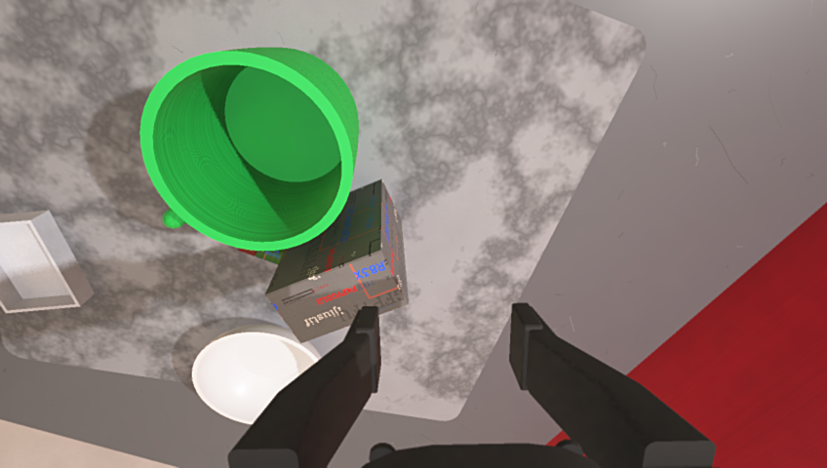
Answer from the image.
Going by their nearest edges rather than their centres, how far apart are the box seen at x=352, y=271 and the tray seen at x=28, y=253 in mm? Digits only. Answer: 166
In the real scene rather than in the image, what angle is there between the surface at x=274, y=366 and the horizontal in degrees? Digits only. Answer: 0
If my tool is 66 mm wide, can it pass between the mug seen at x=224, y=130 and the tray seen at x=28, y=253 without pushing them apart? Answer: yes
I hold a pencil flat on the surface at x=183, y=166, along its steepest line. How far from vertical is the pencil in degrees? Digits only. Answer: 1
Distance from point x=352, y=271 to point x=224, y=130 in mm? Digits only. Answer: 129
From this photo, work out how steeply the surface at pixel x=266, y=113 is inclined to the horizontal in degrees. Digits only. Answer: 0
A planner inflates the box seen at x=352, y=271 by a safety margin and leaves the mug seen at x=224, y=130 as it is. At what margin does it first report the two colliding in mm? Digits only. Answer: 12
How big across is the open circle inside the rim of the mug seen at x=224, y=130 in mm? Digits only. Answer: 80
